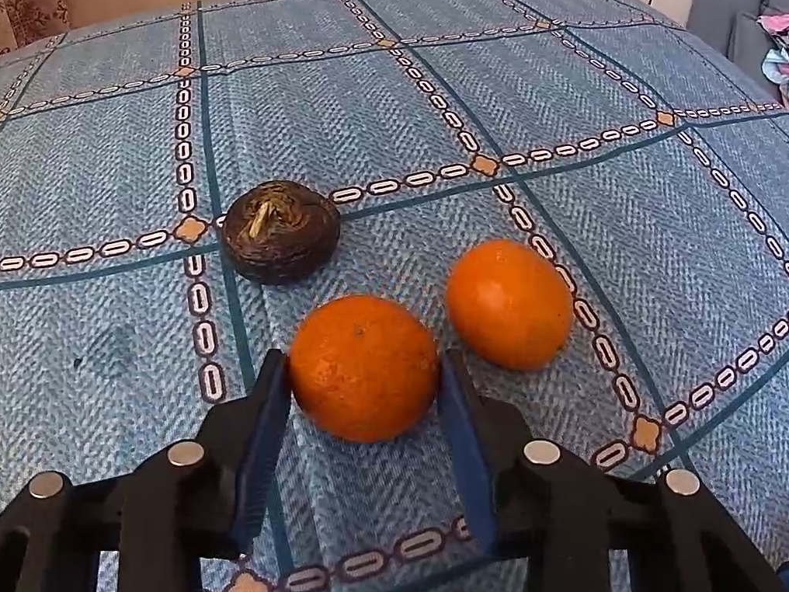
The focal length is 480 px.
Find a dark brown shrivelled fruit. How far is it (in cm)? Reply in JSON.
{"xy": [282, 233], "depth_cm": 15.2}
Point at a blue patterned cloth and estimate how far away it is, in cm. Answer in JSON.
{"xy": [676, 217], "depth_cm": 18.2}
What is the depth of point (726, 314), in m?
0.148
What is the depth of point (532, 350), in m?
0.128
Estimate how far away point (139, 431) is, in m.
0.124
